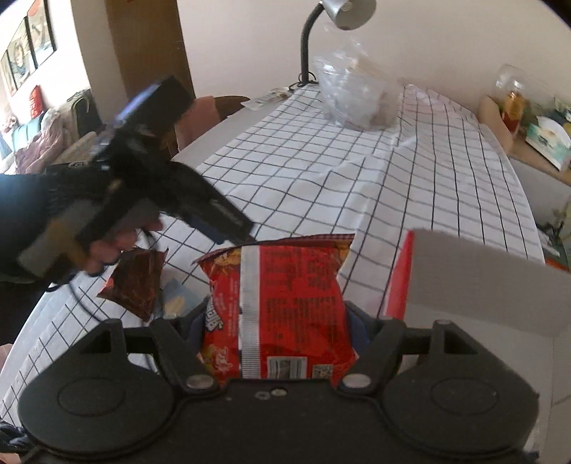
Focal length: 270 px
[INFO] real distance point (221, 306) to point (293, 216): 11 inches.
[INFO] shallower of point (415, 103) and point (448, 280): Point (448, 280).
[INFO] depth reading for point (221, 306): 5 inches.
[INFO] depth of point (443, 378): 2 inches.
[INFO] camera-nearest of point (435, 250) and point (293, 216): Point (435, 250).
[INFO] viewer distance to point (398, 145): 21 inches.
